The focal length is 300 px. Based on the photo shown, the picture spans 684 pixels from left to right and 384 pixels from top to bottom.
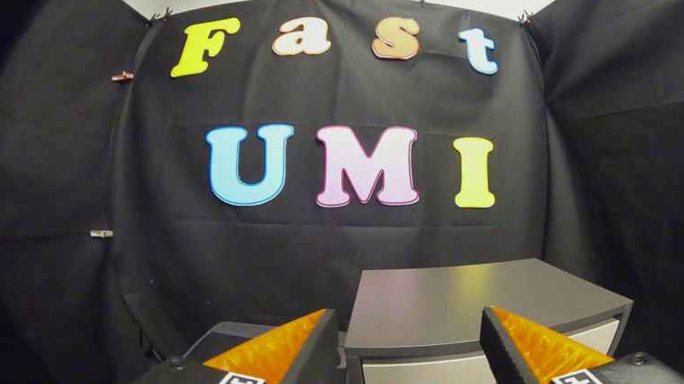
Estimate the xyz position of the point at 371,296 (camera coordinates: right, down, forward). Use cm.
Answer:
(3.9, 18.3, 42.5)

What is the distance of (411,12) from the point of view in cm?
105.7

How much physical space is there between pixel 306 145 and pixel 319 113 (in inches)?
5.61

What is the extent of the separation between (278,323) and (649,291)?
120.6cm

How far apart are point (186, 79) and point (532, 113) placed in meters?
1.433

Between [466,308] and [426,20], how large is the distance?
128.0cm

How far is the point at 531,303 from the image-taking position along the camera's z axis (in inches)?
12.02

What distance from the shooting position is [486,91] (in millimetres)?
1018

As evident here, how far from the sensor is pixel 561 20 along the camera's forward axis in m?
0.719

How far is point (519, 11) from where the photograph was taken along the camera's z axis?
1015 millimetres

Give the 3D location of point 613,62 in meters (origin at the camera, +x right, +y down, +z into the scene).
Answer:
(0.791, -0.483, 0.528)

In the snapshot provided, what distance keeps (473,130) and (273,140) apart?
28.78 inches

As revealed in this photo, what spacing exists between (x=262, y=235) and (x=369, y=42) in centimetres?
91.7

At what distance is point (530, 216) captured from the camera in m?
0.943

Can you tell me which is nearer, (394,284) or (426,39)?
(394,284)

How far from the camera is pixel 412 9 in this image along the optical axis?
3.468 feet

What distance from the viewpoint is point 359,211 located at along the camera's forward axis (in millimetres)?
984

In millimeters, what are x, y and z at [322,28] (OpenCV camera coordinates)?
(-124, -768, 1053)

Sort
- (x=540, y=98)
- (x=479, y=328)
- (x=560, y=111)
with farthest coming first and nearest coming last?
(x=540, y=98)
(x=560, y=111)
(x=479, y=328)

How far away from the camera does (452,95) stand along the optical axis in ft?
3.356

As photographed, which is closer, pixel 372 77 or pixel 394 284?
pixel 394 284

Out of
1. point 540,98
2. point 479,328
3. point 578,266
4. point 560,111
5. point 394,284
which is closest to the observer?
point 479,328

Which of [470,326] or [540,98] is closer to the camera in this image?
[470,326]
